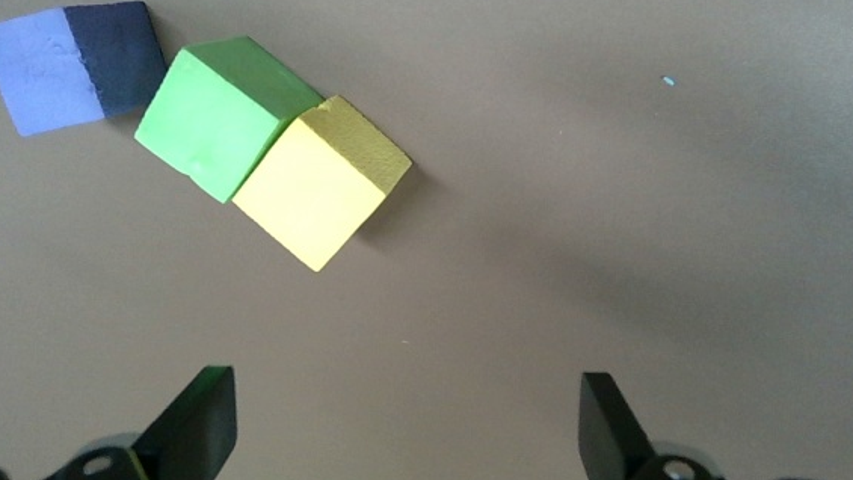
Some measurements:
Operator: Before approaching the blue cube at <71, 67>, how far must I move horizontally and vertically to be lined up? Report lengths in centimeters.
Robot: left: 18.3 / up: 10.8
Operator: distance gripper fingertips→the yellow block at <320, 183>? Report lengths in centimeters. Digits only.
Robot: 15.3
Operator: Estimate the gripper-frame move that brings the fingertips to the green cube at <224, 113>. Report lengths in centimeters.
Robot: left: 10.0 / up: 8.4 / forward: 13.5
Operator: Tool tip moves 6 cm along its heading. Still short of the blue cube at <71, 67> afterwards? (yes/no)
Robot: yes
